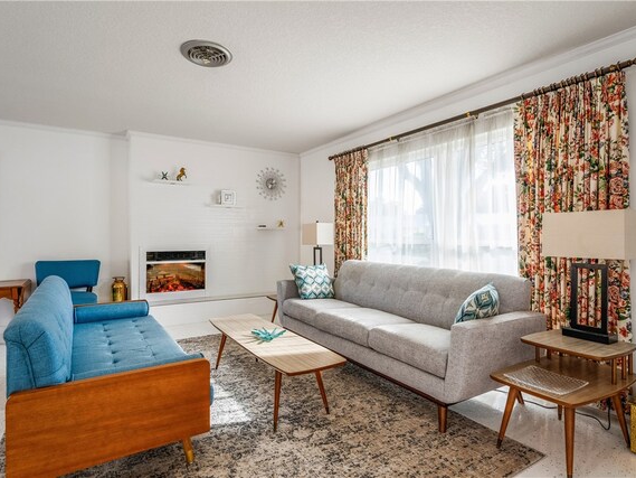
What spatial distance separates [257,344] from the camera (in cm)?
275

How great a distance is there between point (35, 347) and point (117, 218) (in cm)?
385

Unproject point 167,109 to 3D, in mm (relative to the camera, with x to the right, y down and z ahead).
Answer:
(-1610, -1380, 3902)

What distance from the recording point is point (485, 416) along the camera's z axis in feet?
8.27

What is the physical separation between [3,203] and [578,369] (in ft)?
19.1

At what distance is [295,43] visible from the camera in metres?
2.55

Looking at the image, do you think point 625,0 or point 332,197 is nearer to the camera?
point 625,0

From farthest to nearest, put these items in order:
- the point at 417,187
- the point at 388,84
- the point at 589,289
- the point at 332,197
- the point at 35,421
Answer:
the point at 332,197 → the point at 417,187 → the point at 388,84 → the point at 589,289 → the point at 35,421

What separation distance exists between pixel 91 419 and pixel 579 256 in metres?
2.79

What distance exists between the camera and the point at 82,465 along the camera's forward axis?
1.61 meters

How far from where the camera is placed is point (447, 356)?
7.70ft

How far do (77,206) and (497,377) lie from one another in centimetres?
502

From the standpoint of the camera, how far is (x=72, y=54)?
105 inches

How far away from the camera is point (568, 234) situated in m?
2.38

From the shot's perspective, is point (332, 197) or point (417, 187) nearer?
point (417, 187)

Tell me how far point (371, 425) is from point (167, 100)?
3388 mm

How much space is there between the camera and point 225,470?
6.14ft

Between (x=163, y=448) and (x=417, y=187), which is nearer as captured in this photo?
(x=163, y=448)

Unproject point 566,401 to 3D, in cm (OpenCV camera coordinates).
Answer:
(122, 80, 186)

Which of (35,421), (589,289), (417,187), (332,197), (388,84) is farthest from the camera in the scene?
(332,197)

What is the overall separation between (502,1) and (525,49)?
0.72m

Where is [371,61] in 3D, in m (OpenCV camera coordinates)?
(0.41, -1.36, 2.84)

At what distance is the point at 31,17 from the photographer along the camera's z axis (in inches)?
87.5
